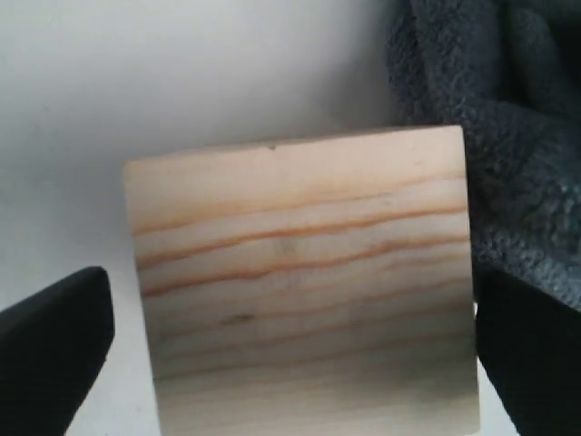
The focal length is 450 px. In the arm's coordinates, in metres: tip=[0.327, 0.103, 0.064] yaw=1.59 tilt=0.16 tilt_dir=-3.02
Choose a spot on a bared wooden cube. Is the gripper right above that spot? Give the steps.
Bared wooden cube: pixel (299, 273)
Going straight down, the gripper lands at: (295, 325)
Gap right in the image ≈ 0.000 m
Gap up in the image ≈ 0.019 m
Image right, in the arm's axes = (cos(yaw), sin(yaw)) = (cos(1.59), sin(1.59)) = (-0.019, 1.000)
Image up, in the arm's axes = (-sin(yaw), cos(yaw)) = (-1.000, -0.019)
Move = gap right * image right + gap up * image up = 0.000 * (-0.019, 1.000) + 0.019 * (-1.000, -0.019) = (-0.019, 0.000) m
Target = tip + move = (0.327, 0.103) + (-0.019, 0.000) = (0.308, 0.103) m
Distance to move = sqrt((-0.019)^2 + 0.000^2) = 0.019 m
Lined up (within 0.02 m)? 0.019 < 0.02, so yes
